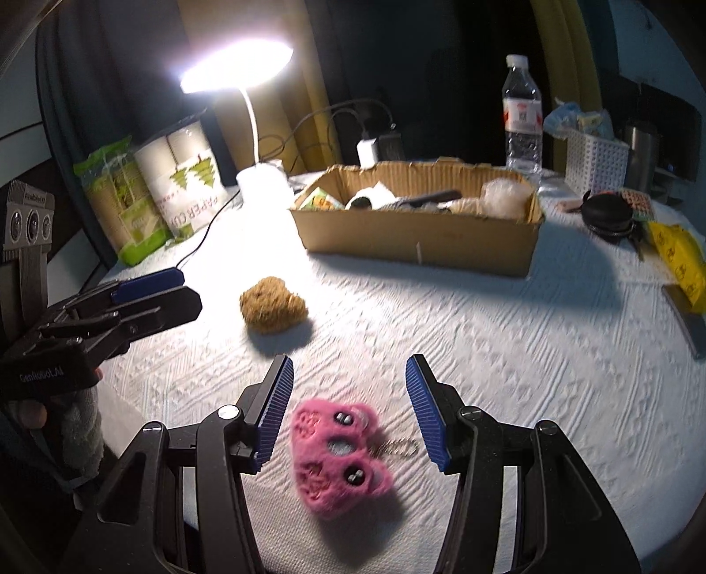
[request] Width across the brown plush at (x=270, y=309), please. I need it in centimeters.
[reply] 5.1 cm.
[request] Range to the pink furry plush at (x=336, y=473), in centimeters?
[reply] 11.8 cm.
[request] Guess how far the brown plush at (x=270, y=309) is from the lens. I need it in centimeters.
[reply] 22.5 cm.
